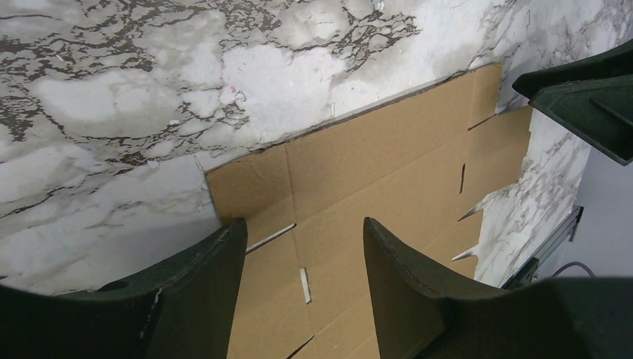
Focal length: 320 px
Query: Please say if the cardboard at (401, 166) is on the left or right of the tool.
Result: right
